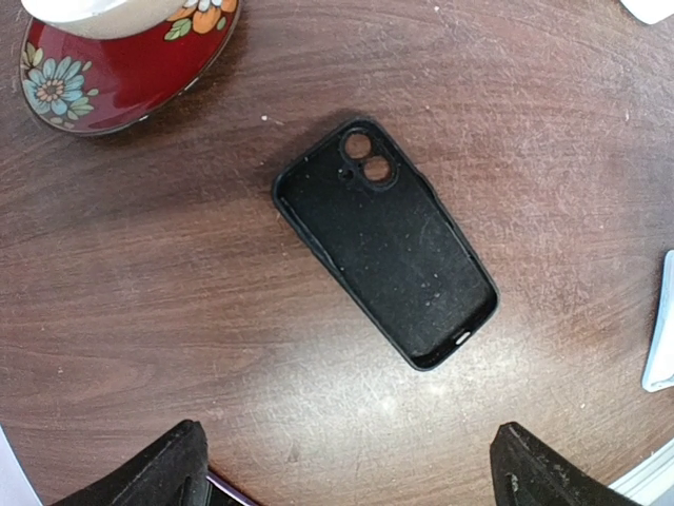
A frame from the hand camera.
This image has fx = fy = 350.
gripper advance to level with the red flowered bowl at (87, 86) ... 0.126 metres.
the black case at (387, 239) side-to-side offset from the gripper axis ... 0.022 metres right.
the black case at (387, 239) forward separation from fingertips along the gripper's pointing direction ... 0.133 metres.
